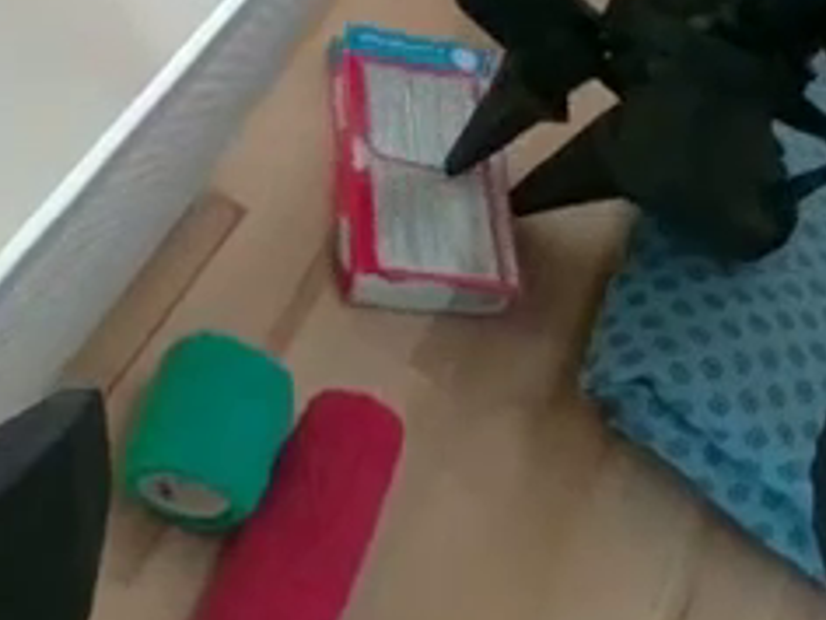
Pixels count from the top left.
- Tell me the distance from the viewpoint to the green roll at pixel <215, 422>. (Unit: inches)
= 14.5
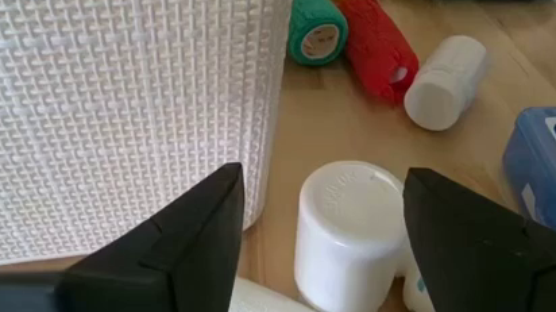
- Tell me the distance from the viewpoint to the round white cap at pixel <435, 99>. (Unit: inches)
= 11.2
